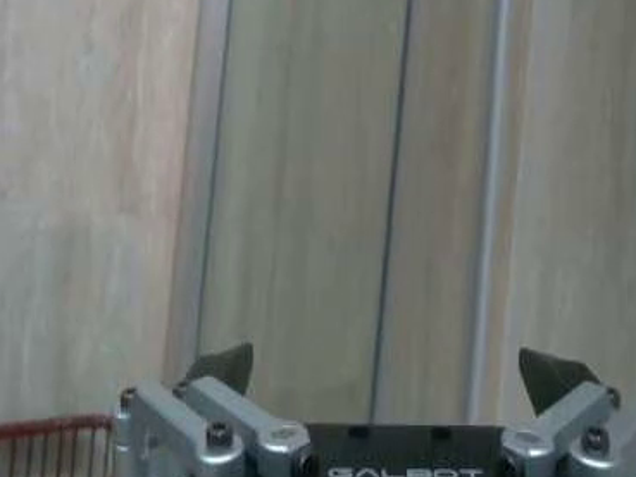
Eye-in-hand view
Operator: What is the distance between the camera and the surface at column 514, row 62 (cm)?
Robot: 128.8 centimetres
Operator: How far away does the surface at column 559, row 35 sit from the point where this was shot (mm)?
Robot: 1263 millimetres
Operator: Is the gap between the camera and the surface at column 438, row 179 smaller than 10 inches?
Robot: no
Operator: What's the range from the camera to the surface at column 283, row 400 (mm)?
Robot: 654 millimetres
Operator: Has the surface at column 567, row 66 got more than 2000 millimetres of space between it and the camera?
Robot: no
